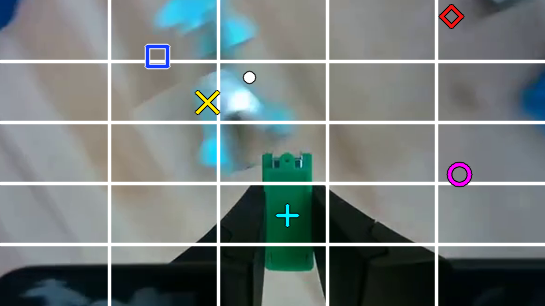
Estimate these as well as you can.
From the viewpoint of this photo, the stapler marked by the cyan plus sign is four inches away.
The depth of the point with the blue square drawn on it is seven inches.
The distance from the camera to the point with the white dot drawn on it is seven inches.
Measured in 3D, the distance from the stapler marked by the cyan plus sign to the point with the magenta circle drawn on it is five inches.
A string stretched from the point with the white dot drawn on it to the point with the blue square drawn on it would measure two inches.
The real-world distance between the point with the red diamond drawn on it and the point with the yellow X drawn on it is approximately five inches.
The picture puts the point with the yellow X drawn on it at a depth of seven inches.
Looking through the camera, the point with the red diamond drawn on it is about six inches away.
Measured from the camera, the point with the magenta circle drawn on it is seven inches away.
